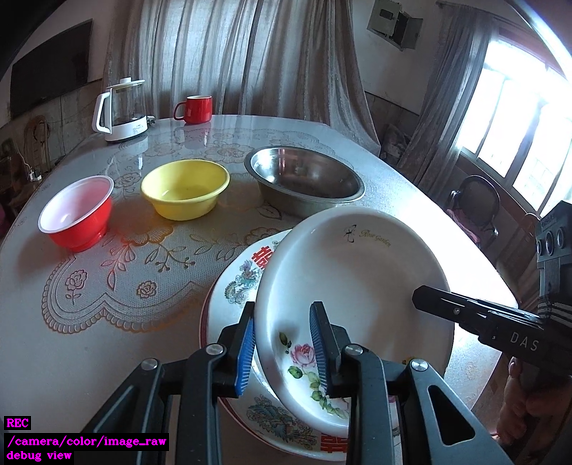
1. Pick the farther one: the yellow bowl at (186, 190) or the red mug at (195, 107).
It's the red mug.
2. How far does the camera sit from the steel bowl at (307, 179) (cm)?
I'd estimate 35.6 cm.
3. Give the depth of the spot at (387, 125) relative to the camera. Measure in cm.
228.1 cm.
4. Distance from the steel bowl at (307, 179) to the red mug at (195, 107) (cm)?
About 46.8 cm.
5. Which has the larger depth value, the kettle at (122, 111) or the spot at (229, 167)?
Looks like the kettle at (122, 111).
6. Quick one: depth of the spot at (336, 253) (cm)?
Close to 15.2 cm.
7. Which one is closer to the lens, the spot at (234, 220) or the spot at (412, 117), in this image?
the spot at (234, 220)
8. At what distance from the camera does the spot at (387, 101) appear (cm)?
Its depth is about 202.5 cm.
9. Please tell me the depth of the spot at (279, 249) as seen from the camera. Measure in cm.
About 12.2 cm from the camera.
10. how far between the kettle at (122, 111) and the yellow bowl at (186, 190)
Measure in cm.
Looks like 174.9 cm.
